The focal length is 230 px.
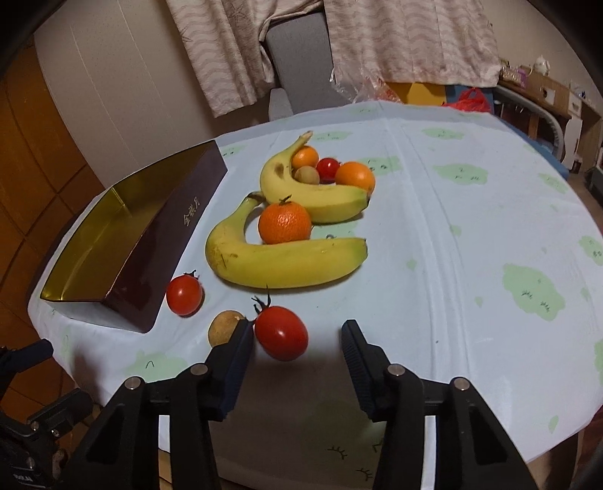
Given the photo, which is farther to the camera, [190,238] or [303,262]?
[190,238]

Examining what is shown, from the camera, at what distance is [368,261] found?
15.8 centimetres

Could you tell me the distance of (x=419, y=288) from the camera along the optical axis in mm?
135

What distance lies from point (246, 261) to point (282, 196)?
7.9 centimetres

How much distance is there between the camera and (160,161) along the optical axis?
1.051 ft

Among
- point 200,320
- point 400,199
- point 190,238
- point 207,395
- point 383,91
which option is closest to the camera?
point 207,395

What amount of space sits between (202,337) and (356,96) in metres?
0.75

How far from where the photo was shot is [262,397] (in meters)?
0.12

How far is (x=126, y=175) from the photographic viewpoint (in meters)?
1.24

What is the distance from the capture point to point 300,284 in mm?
143

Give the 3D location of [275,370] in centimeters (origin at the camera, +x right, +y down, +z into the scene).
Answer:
(-1.2, 6.3, 12.5)

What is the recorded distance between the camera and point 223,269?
155mm

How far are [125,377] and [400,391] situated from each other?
0.20 m

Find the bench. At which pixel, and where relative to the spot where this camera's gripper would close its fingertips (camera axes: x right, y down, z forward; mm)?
(470, 234), offset (140, -60, 18)

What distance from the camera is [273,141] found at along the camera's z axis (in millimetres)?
345

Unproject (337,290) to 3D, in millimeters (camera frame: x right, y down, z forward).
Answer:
(27, 18, 150)

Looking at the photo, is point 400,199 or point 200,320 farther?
point 400,199

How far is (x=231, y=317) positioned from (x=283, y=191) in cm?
12.0
